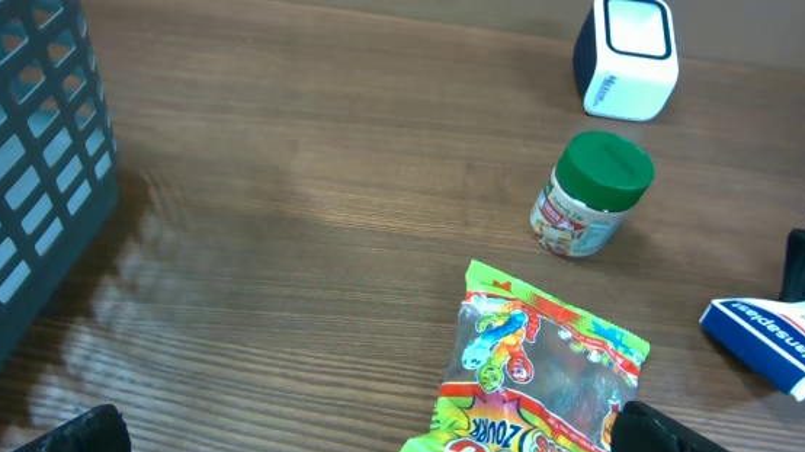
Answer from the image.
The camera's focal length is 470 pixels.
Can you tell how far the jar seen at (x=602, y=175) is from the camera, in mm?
About 339 mm from the camera.
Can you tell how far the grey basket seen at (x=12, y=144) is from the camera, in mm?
About 254 mm from the camera.
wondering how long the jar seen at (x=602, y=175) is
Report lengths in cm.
About 10.0 cm.
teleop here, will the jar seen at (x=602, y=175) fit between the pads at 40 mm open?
No
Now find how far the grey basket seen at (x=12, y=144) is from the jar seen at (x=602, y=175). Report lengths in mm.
Around 372 mm.
